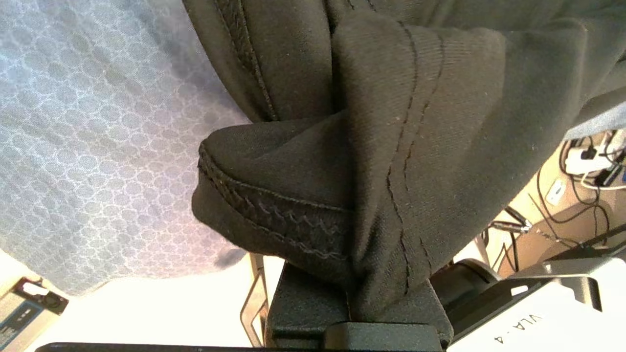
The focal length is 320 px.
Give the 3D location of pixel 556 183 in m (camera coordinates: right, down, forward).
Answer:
(0.808, 0.005, 1.044)

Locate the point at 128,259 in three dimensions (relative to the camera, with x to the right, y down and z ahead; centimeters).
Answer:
(-9.8, 4.2, 17.0)

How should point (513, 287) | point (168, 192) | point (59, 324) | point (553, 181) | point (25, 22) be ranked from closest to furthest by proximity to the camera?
point (25, 22) → point (168, 192) → point (513, 287) → point (59, 324) → point (553, 181)

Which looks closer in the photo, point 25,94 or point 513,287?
point 25,94

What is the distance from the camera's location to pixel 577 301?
0.344 m

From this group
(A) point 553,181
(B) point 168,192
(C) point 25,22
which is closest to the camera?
(C) point 25,22

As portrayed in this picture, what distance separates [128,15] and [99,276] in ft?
0.446

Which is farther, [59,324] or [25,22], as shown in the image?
[59,324]

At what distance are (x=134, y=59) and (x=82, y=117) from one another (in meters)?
0.032

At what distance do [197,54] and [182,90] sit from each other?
0.64 inches

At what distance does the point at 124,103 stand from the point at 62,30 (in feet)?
0.103

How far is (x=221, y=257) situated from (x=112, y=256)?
5.7cm

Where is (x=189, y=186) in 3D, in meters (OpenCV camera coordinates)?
(-0.061, 0.002, 0.158)

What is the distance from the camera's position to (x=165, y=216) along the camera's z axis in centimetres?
16.2

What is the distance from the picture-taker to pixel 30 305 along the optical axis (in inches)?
23.49

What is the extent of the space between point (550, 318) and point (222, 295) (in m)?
0.526

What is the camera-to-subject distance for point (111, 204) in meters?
0.152

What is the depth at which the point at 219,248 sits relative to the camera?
0.185 meters

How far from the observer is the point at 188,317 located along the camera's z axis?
2.151ft

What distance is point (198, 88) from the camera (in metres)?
0.138

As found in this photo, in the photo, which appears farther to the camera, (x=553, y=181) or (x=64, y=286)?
(x=553, y=181)

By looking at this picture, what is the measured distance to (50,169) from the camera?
0.139m

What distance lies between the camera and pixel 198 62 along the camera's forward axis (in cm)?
13.4
